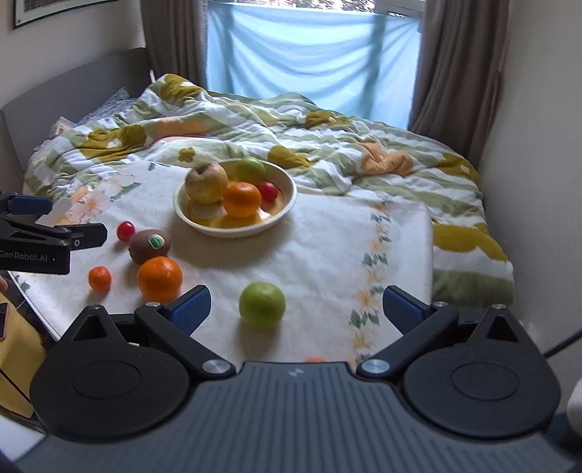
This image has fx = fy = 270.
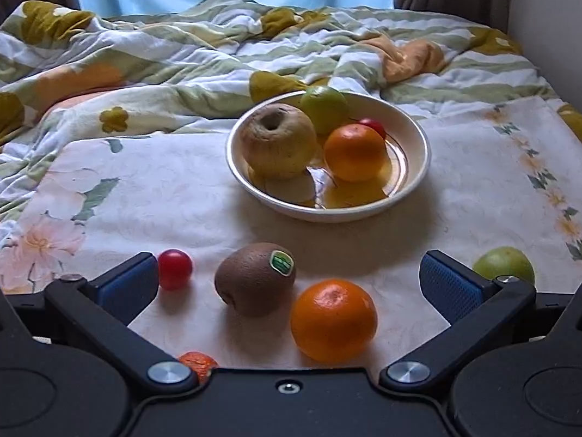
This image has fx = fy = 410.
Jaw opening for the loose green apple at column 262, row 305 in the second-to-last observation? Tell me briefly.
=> Around 4.9 cm across.
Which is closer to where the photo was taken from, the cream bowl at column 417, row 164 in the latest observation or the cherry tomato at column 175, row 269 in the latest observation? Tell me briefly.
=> The cherry tomato is closest.
